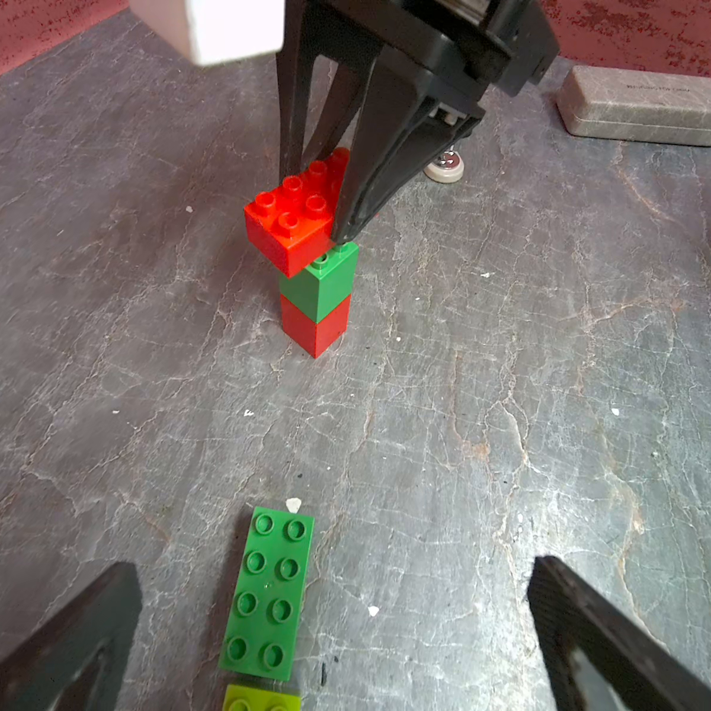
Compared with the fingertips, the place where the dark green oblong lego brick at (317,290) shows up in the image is higher.
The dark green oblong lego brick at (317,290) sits 14 centimetres from the gripper's fingertips.
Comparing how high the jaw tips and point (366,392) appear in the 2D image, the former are lower.
